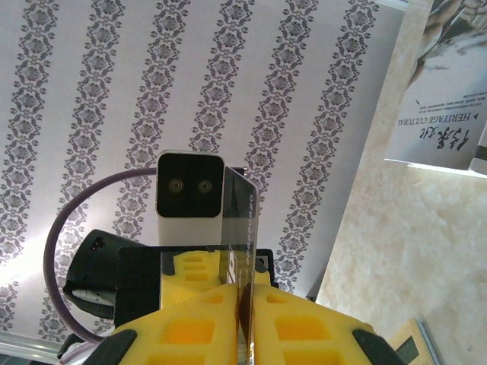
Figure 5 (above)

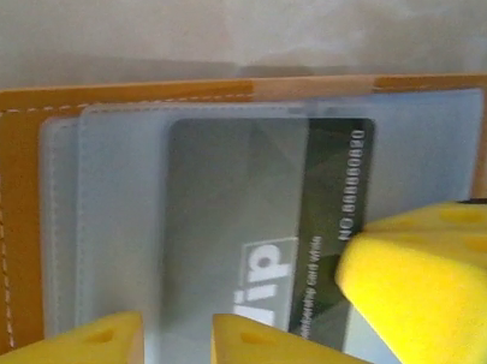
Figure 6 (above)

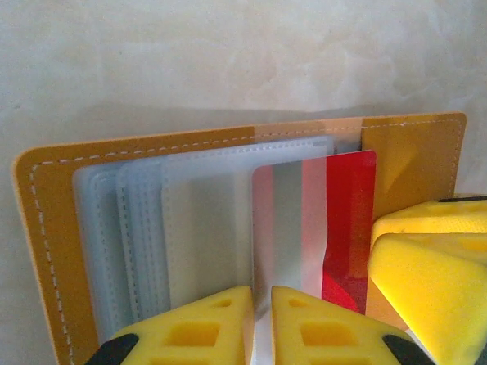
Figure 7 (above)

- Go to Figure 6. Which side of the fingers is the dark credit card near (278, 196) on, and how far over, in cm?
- 2.3 cm right
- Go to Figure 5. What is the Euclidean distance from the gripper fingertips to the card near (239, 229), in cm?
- 2.2 cm
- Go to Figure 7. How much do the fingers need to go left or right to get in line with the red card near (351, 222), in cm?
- 3.2 cm right
